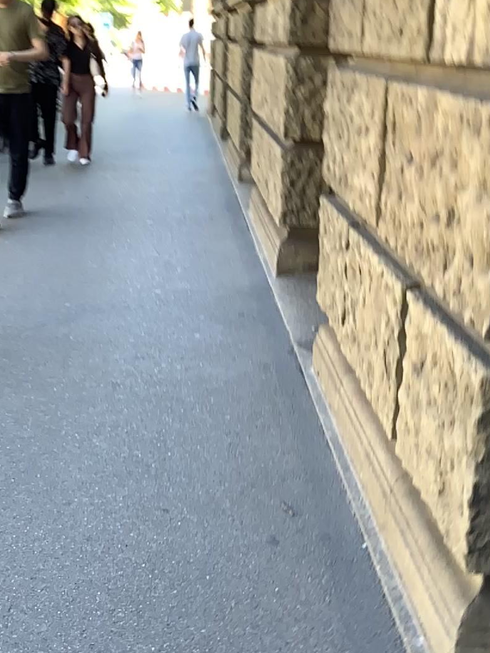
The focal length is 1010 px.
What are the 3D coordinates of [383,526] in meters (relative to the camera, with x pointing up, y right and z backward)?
(-0.55, 0.38, -2.75)

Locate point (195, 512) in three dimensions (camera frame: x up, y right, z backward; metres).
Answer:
(-0.56, -0.15, -3.01)

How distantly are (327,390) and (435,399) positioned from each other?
66.7 inches

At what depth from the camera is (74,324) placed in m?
4.80

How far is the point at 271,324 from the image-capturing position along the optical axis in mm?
4915

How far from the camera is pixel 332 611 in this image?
251cm

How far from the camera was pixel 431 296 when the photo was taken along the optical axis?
2342 mm

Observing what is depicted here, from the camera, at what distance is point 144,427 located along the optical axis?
362cm

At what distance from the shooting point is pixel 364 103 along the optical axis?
3.14 metres

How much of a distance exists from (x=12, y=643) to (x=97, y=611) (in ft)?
0.75

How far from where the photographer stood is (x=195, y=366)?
427cm

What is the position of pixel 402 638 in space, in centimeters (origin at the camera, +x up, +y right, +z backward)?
(-74, 37, -239)

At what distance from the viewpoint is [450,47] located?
2179 mm

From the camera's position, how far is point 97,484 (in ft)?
10.4
